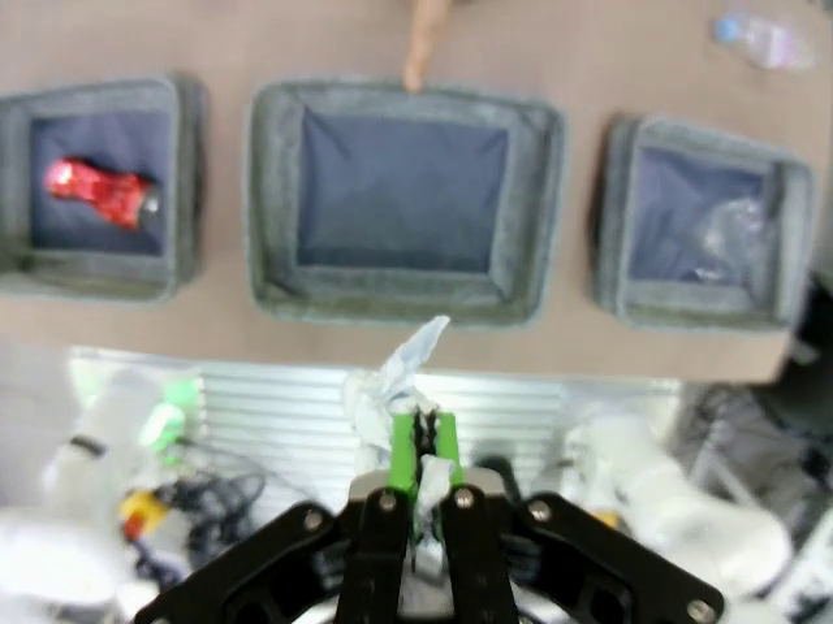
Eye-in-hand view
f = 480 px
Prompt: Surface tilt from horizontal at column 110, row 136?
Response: approx. 2°

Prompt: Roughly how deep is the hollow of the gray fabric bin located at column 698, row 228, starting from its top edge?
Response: approx. 7.4 cm

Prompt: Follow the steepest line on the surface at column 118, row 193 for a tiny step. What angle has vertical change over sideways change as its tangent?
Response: approx. 16°

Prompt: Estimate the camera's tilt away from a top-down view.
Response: approx. 21°

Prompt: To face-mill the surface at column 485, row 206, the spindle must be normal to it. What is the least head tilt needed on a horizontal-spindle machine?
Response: approx. 88°

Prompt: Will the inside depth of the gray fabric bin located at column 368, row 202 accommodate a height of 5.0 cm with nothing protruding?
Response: yep

